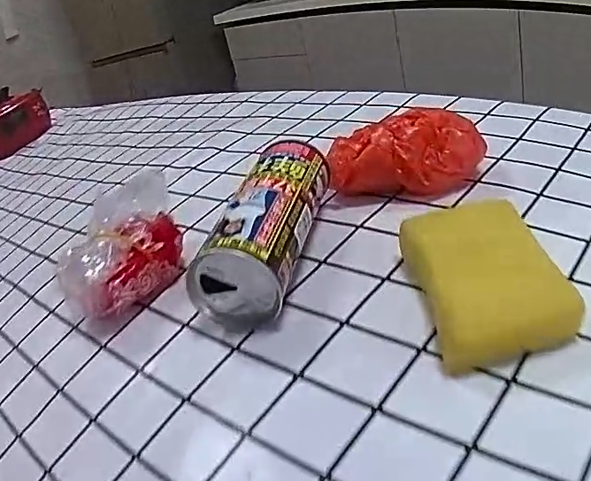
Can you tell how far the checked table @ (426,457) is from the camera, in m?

The depth is 0.193 m.

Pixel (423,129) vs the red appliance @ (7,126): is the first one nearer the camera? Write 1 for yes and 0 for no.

1

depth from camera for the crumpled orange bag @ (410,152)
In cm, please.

33.9 cm.

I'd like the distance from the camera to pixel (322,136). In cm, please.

About 49.7 cm.

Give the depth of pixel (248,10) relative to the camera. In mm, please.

It's roughly 2123 mm from the lens.

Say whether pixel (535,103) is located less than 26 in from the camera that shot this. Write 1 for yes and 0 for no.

0

